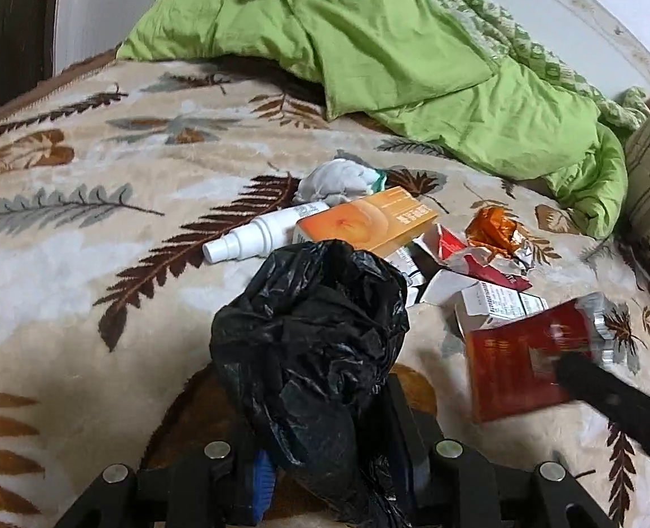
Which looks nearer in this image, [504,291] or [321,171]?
[504,291]

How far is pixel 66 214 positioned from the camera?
0.697ft

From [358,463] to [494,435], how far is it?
0.147m

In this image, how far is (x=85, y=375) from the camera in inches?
5.39

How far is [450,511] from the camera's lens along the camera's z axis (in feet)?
0.183

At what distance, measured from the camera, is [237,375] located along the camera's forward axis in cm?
7.8

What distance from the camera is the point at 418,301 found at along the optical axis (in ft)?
0.846

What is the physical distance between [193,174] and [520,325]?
280 millimetres

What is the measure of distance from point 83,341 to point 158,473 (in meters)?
0.122

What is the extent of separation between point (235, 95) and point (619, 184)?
0.745 metres

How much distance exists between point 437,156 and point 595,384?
470 mm

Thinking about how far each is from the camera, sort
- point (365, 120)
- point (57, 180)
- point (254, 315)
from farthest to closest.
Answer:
1. point (365, 120)
2. point (57, 180)
3. point (254, 315)

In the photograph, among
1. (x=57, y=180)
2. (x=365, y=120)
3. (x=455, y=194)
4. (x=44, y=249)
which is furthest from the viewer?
(x=365, y=120)

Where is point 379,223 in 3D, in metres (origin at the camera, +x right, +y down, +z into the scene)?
(0.037, -0.028, 0.234)

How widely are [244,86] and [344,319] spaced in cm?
50.8

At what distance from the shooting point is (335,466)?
76mm

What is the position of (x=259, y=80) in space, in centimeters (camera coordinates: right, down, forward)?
(-10.9, -30.4, 51.0)

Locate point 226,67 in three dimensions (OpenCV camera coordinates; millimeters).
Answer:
(-172, -346, 520)

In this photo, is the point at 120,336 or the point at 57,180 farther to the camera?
the point at 57,180

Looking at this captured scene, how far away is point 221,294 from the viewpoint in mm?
206

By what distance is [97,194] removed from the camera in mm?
238

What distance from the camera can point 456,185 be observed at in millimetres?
462

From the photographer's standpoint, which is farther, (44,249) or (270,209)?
(270,209)
